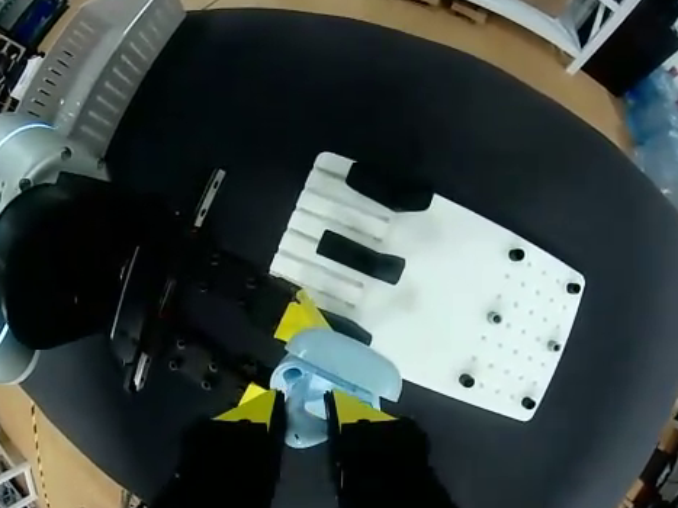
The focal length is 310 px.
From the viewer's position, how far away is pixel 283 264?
25.9cm

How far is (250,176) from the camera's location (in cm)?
27.1

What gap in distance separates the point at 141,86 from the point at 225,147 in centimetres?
18.0

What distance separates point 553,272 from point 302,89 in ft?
0.996

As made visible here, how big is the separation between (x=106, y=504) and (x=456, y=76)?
1.496m

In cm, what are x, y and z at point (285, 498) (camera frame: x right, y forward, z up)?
(-5.3, 24.6, -25.8)

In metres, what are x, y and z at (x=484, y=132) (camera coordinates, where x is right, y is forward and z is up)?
(0.145, 0.265, 0.123)

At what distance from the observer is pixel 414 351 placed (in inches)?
9.76

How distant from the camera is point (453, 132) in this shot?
0.266 m

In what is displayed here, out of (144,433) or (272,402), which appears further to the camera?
(144,433)

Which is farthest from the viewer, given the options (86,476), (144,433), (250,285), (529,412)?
(86,476)

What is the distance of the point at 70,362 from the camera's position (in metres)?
0.266

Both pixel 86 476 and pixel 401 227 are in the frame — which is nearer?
pixel 401 227

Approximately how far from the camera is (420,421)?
0.808 feet

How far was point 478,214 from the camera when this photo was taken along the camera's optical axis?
259 mm

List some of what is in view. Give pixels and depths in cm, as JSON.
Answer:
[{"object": "open case", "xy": [339, 367], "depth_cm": 10.7}]

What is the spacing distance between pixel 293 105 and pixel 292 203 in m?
0.103

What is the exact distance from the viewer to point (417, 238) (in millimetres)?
255
